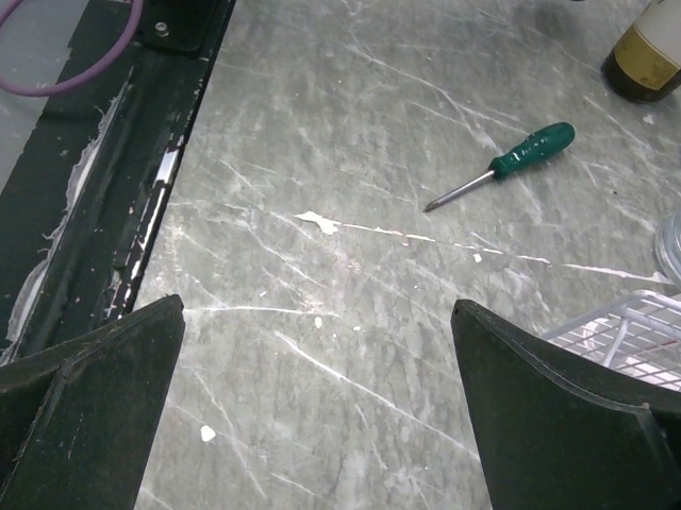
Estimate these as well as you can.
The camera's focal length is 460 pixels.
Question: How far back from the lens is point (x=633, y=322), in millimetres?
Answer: 237

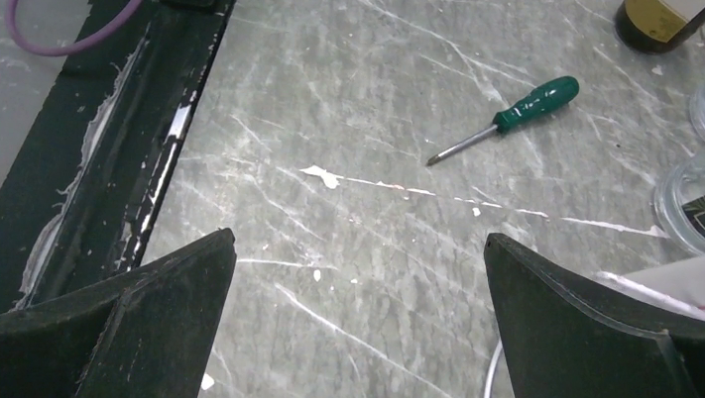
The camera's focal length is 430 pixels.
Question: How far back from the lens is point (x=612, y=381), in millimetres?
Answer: 67

